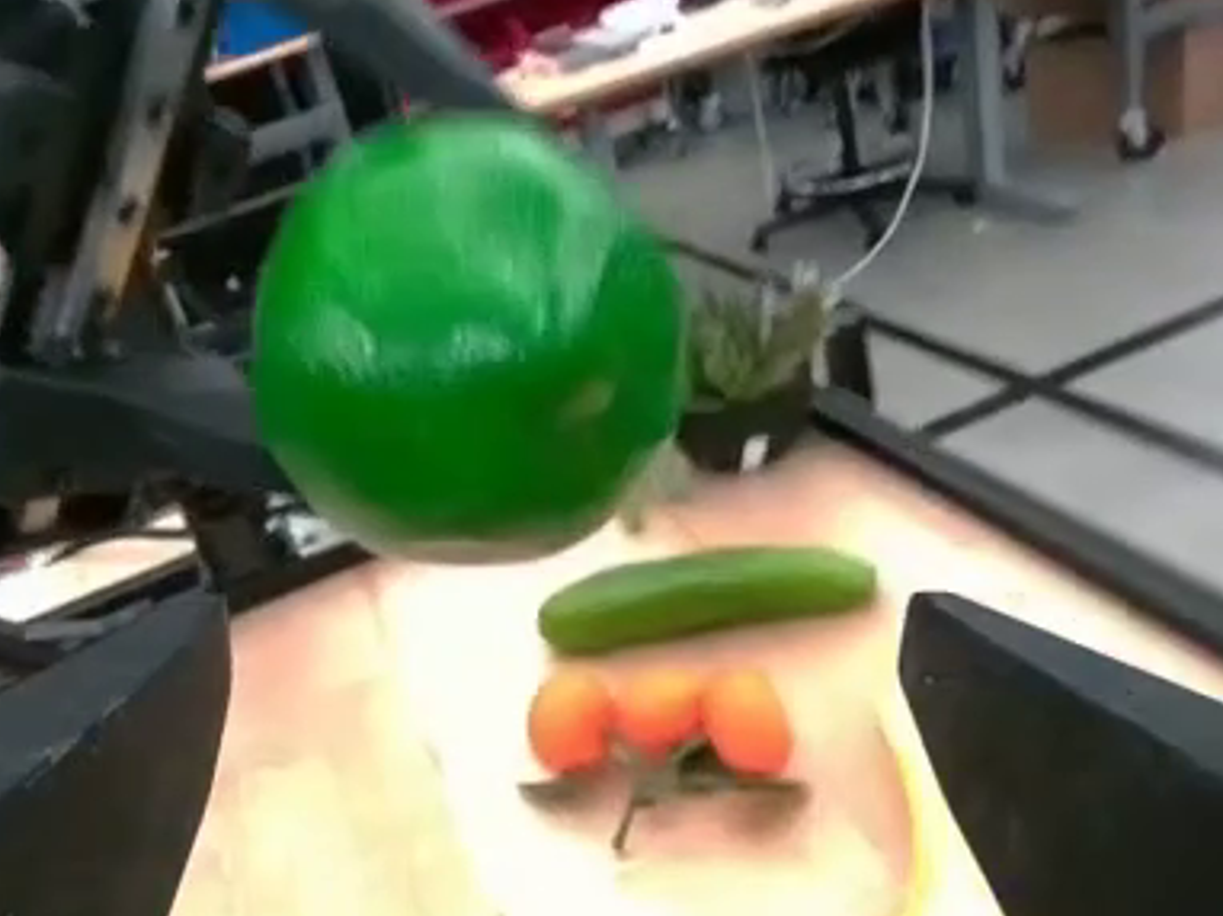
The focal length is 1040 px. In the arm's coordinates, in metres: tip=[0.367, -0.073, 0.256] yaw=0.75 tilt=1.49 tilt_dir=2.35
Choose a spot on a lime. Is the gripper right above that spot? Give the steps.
Lime: pixel (469, 344)
Where the gripper would land: below the image
Offset right in the image: about -0.002 m
Offset up in the image: about 0.027 m
Image right, in the arm's axes = (cos(yaw), sin(yaw)) = (cos(0.75), sin(0.75)) = (0.732, 0.682)
Image up, in the arm's axes = (-sin(yaw), cos(yaw)) = (-0.682, 0.732)
Move = offset right * image right + offset up * image up = -0.002 * (0.732, 0.682) + 0.027 * (-0.682, 0.732) = (-0.020, 0.018) m
New position = tip + move = (0.367, -0.073) + (-0.020, 0.018) = (0.347, -0.055) m
Length of the move = sqrt((-0.020)^2 + 0.018^2) = 0.027 m
Lined up (within 0.02 m)? 0.027 >= 0.02, so no
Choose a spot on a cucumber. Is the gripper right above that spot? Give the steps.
Cucumber: pixel (709, 597)
Where the gripper would land: below the image
Offset right in the image: about 0.036 m
Offset up in the image: about 0.331 m
Image right, in the arm's axes = (cos(yaw), sin(yaw)) = (cos(0.75), sin(0.75)) = (0.732, 0.682)
Image up, in the arm's axes = (-sin(yaw), cos(yaw)) = (-0.682, 0.732)
Move = offset right * image right + offset up * image up = 0.036 * (0.732, 0.682) + 0.331 * (-0.682, 0.732) = (-0.199, 0.267) m
New position = tip + move = (0.367, -0.073) + (-0.199, 0.267) = (0.168, 0.194) m
Length of the move = sqrt((-0.199)^2 + 0.267^2) = 0.333 m
Lined up (within 0.02 m)? 0.333 >= 0.02, so no
